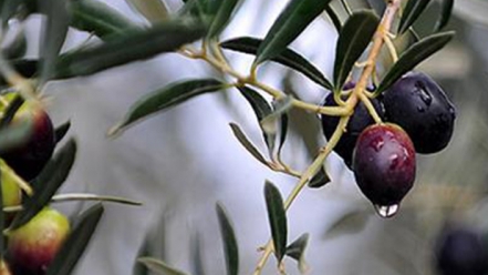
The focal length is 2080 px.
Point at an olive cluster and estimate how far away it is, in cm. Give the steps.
Location: (393, 136)
Endpoints: (357, 185), (435, 82)
Span in pixels = √((435 - 357)² + (185 - 82)²) = 129 px
True span ≈ 3.3 cm
Depth = focal length · true span / span in pixels = 2080 · 3.3 / 129 = 53.2 cm
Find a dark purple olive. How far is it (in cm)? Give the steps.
Location: (421, 111)
Endpoints: (398, 80), (446, 145)
Span in pixels = √((446 - 398)² + (145 - 80)²) = 81 px
True span ≈ 2.1 cm
Depth = focal length · true span / span in pixels = 2080 · 2.1 / 81 = 53.9 cm
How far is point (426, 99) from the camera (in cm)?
53.6
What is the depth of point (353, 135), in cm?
53.9
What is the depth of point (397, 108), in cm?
53.5
